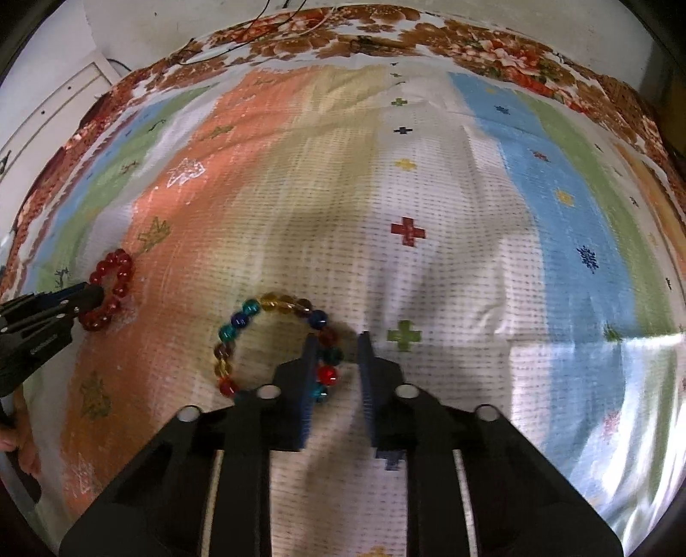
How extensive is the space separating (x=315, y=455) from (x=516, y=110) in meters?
0.410

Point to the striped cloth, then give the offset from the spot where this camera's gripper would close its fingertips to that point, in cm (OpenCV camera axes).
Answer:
[407, 232], offset (3.5, -6.3, 1.2)

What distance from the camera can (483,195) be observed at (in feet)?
0.492

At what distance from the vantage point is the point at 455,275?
0.126 metres

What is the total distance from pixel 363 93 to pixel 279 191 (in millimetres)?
179

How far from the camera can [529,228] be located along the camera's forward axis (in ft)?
0.444

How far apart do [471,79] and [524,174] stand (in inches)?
10.03

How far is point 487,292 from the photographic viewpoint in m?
0.119

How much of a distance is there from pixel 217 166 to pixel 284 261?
0.129 metres

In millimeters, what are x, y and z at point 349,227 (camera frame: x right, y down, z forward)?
(4, -30, 147)

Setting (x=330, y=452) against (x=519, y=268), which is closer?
(x=330, y=452)

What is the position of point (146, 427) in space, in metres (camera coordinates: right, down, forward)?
(-0.109, 0.083, 0.100)

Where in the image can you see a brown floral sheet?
(493, 47)

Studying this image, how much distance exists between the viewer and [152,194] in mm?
186

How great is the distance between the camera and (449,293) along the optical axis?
0.122 meters

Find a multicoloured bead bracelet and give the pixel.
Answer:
[240, 326]

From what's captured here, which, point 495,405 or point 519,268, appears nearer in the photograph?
point 495,405

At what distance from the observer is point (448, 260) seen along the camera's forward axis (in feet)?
0.427

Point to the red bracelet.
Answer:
(114, 279)

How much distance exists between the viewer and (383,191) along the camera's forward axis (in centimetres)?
15.8
